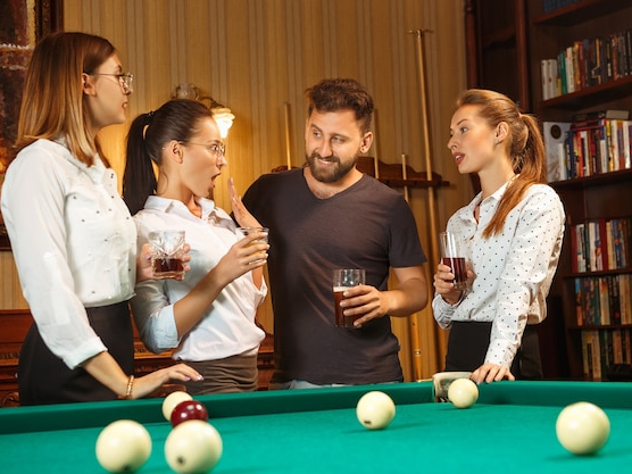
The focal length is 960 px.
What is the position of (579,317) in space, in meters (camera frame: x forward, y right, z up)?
(5.40, 1.49, -0.46)

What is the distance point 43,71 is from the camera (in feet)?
8.35

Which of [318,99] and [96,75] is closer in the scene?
[96,75]

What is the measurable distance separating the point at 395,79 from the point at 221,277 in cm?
364

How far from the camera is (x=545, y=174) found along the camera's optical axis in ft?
10.7

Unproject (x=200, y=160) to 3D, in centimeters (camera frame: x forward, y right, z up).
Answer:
(307, -37, 24)

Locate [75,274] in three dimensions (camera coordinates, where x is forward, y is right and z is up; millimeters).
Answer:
(2432, -608, -95)

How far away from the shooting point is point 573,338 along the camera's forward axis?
5.43 meters

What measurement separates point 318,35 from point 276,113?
1.98ft

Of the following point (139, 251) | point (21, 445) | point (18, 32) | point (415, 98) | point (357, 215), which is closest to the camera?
point (21, 445)

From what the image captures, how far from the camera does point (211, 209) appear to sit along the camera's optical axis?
10.3 ft

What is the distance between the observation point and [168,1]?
551 centimetres

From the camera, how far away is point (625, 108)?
540 centimetres

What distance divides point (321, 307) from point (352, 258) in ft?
0.69

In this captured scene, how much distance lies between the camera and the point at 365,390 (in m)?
2.42

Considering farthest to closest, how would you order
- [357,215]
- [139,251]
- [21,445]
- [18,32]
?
[18,32]
[357,215]
[139,251]
[21,445]

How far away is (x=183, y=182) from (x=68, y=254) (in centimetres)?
70

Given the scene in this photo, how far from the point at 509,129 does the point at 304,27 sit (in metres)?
2.87

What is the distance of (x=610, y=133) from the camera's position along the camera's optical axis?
17.1 feet

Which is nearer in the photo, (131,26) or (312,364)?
(312,364)

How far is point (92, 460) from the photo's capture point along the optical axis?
1590 millimetres

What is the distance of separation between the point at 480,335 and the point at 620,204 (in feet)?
8.98
